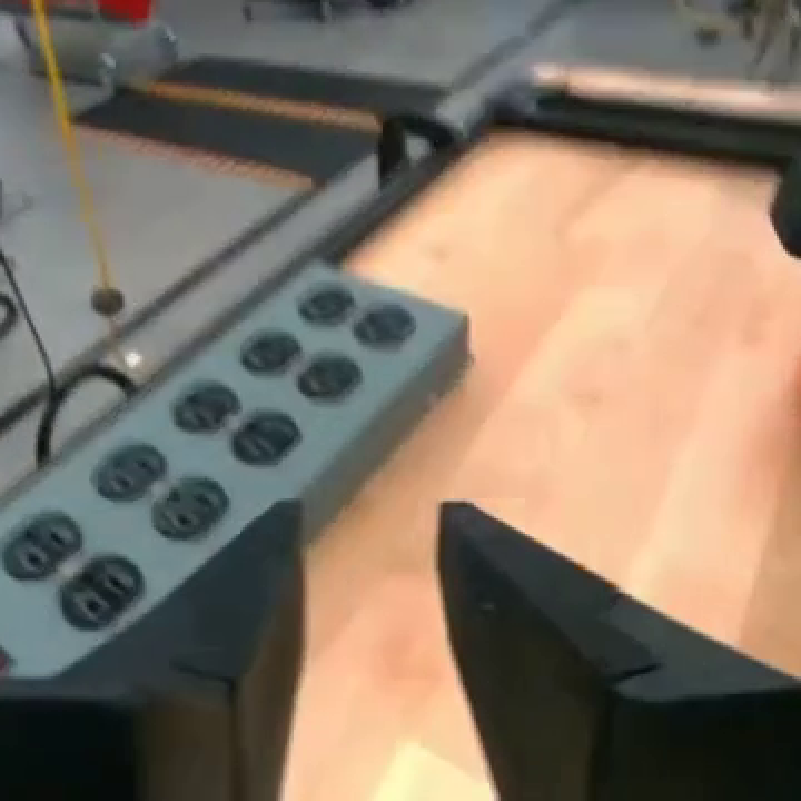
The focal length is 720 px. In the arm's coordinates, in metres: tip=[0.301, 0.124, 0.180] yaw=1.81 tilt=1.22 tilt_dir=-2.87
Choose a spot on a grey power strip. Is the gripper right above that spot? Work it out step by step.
Grey power strip: at (183, 455)
Spot straight below the gripper: below the image
Gap right in the image ≈ -0.087 m
Gap up in the image ≈ 0.174 m
Image right, in the arm's axes = (cos(yaw), sin(yaw)) = (cos(1.81), sin(1.81)) = (-0.237, 0.972)
Image up, in the arm's axes = (-sin(yaw), cos(yaw)) = (-0.972, -0.237)
Move = gap right × image right + gap up × image up = -0.087 × (-0.237, 0.972) + 0.174 × (-0.972, -0.237) = (-0.149, -0.126) m
Goal = tip + move = (0.301, 0.124) + (-0.149, -0.126) = (0.152, -0.002) m
Distance to move = √((-0.149)² + (-0.126)²) = 0.195 m
Lined up (within 0.02 m)? 0.195 ≥ 0.02, so no
